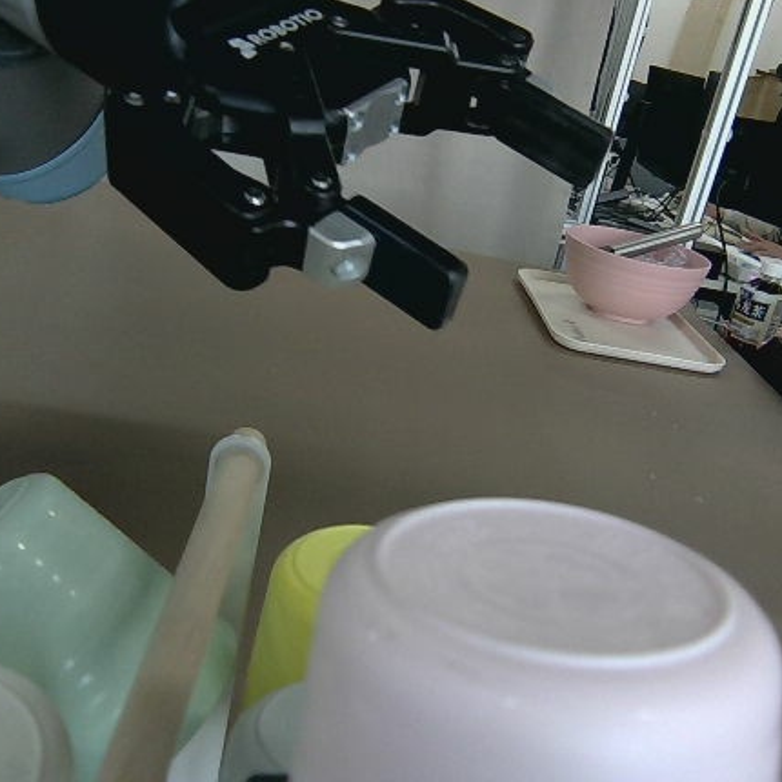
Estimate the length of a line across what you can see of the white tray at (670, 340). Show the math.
True size: about 25.9 cm
Edge pixels: (532, 299), (723, 365)
Apparent size = sqrt((723 - 532)^2 + (365 - 299)^2) = 202 px
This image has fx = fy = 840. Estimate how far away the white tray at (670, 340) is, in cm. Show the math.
Distance from the camera = focal length * true size / apparent size = 840 * 25.9 / 202 = 107.7 cm
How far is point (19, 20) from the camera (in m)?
0.272
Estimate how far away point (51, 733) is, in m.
0.180
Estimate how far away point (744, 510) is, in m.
0.695
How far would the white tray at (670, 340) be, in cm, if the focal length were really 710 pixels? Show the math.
Distance from the camera = focal length * true size / apparent size = 710 * 25.9 / 202 = 91.0 cm
